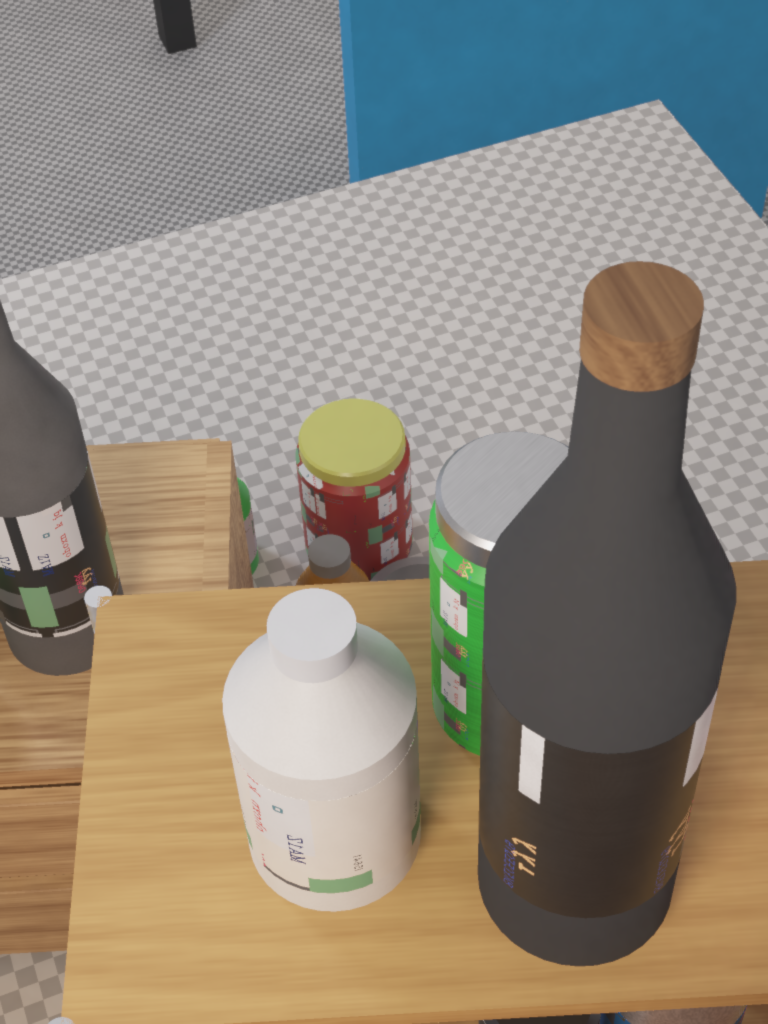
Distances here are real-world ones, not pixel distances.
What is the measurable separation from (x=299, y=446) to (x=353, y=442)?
4.1cm

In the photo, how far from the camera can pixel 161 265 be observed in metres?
1.58

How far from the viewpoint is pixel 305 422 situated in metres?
1.26

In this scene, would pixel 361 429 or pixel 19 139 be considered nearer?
pixel 361 429

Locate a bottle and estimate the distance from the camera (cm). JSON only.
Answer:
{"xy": [603, 644], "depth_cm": 46.5}

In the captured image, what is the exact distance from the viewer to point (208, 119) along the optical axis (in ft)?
9.97

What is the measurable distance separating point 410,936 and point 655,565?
0.23 metres

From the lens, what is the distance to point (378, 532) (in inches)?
50.17

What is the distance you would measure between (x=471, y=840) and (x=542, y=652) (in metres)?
0.20

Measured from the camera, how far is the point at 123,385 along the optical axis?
1.48 metres

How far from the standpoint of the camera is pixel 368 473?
122.5 centimetres

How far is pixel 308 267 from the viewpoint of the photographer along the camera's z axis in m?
1.57

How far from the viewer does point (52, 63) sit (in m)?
3.17

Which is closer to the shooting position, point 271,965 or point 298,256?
point 271,965

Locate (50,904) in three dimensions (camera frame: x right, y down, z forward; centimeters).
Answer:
(-21.5, 25.3, 105.3)

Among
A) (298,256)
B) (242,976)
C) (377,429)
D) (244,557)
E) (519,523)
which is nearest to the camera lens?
(519,523)

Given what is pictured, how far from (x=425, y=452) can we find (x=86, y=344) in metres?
0.34

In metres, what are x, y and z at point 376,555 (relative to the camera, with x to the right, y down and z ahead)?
(-0.006, 0.035, 1.294)
